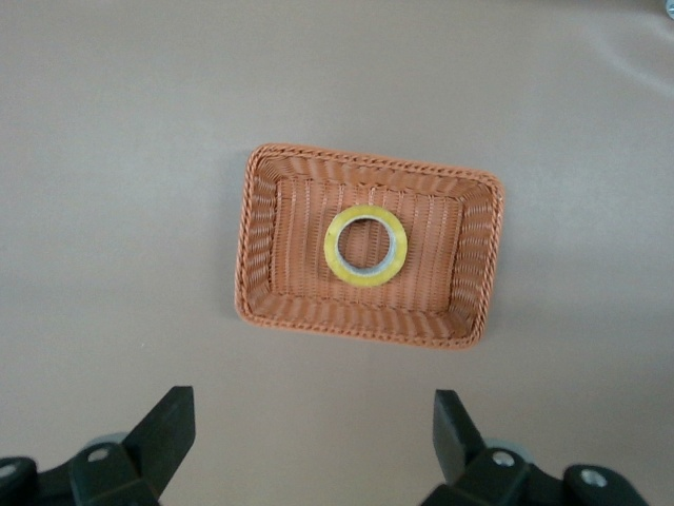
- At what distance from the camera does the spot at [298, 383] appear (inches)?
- 24.7 inches
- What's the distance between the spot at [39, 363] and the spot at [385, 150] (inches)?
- 24.2 inches
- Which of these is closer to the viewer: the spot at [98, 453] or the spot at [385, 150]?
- the spot at [98, 453]
